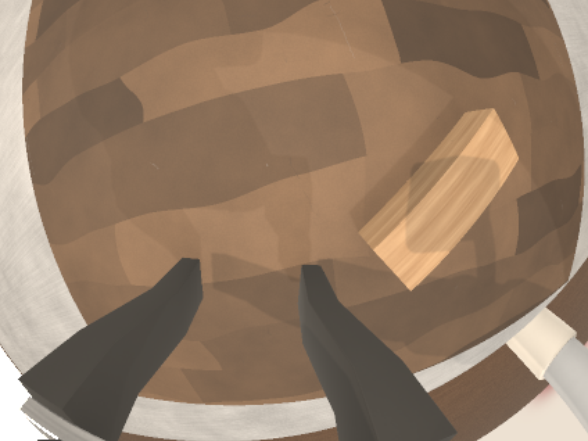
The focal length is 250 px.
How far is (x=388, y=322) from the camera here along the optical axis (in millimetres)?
133

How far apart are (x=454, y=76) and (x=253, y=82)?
0.346ft

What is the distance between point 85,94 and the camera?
89mm

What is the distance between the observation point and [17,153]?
0.305ft

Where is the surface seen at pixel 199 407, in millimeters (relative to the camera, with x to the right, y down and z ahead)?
(-77, 162, 158)

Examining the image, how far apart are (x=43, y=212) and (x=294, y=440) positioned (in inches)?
78.52

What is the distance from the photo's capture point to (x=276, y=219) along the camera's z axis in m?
0.113

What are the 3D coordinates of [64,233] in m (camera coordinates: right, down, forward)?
(-0.151, 0.012, 0.112)

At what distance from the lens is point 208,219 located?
0.112 metres

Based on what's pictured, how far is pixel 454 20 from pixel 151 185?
0.627 feet

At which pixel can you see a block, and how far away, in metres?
[443, 197], 0.090 metres

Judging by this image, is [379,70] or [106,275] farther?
[106,275]

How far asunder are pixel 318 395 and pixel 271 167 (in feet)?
0.540

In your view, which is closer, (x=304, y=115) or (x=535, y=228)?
(x=304, y=115)

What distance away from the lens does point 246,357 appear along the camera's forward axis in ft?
0.451

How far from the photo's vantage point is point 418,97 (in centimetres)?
9.9

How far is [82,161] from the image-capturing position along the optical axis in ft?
0.328
